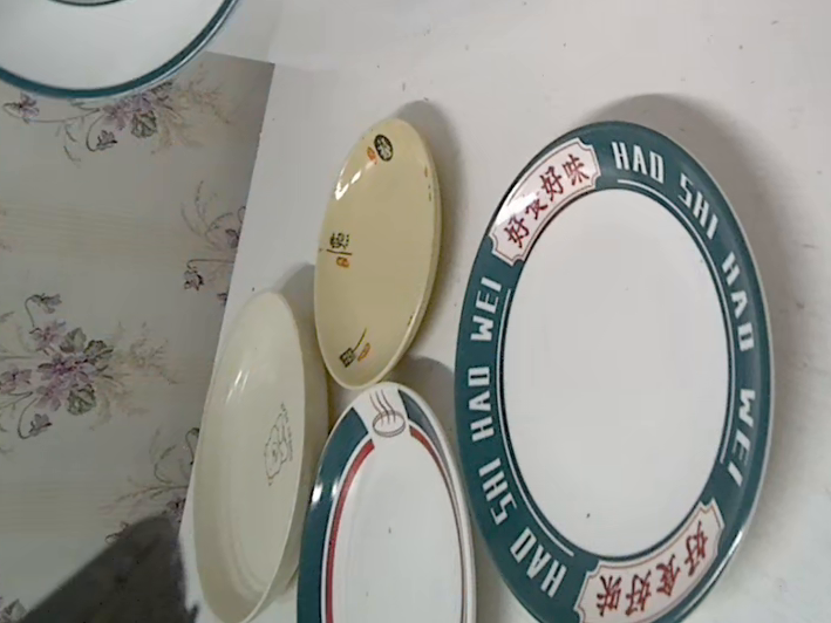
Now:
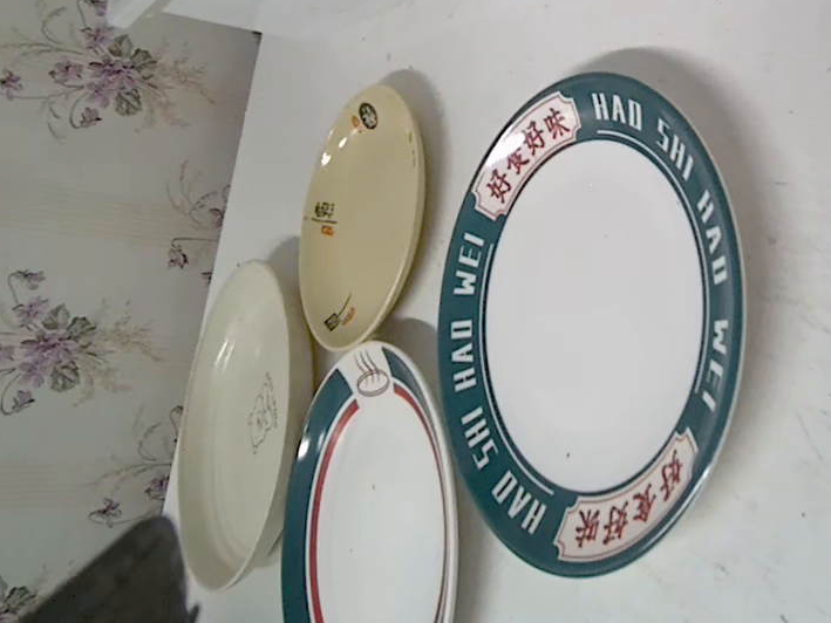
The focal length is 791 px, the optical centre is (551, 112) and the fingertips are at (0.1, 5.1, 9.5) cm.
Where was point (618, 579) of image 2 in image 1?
out of view
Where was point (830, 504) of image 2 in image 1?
out of view
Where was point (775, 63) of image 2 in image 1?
[802, 119]
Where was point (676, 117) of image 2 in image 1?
[699, 173]
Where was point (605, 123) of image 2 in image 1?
[625, 173]
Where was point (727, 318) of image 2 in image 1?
[754, 388]
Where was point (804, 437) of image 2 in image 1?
out of view
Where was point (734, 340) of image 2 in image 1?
[761, 411]
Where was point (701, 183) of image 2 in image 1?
[726, 244]
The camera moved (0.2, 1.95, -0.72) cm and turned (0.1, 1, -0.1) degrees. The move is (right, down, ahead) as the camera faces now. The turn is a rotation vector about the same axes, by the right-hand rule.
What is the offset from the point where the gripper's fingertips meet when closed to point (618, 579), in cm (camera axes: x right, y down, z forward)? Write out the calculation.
Match in image 1: out of view, so can't triangulate
Depth by eye ≈ 29.4 cm
Right of the camera ≈ 2.5 cm
Down from the camera ≈ 16.2 cm
From the fingertips = (right, down, depth) - fingertips = (2.5, 16.2, 29.4) - (0.1, 5.1, 9.5) = (2.4, 11.1, 19.9) cm
Between the fingers? no
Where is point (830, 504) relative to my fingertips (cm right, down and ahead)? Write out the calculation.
Match in image 1: out of view, so can't triangulate
Depth by eye ≈ 23.7 cm
Right of the camera ≈ 8.4 cm
Down from the camera ≈ 11.0 cm
From the fingertips = (right, down, depth) - fingertips = (8.4, 11.0, 23.7) - (0.1, 5.1, 9.5) = (8.3, 5.9, 14.2) cm
Between the fingers? no
